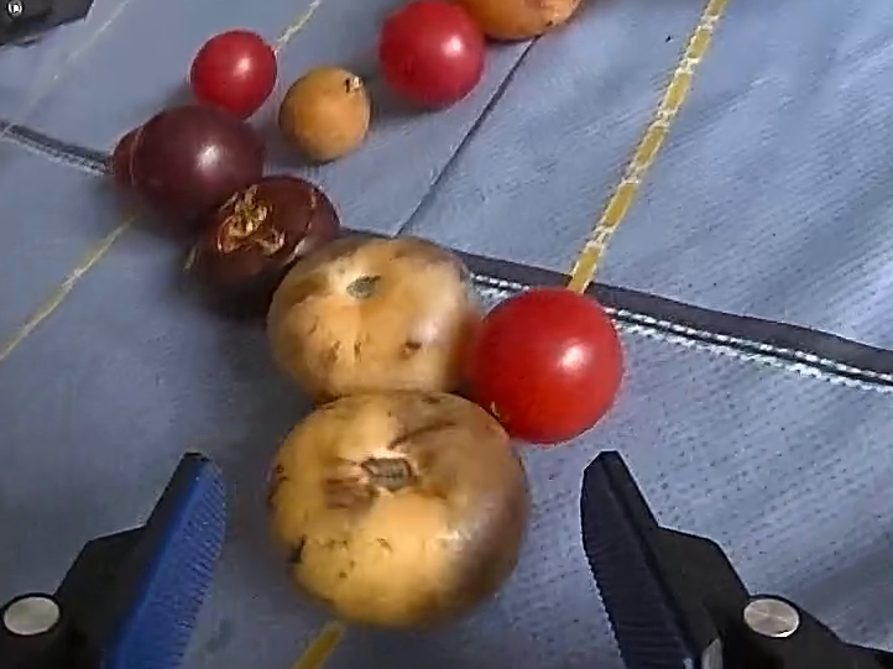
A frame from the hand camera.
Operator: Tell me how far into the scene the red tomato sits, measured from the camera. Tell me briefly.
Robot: I'd estimate 13.4 centimeters.
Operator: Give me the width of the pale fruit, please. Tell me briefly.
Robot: Around 4.3 centimeters across.
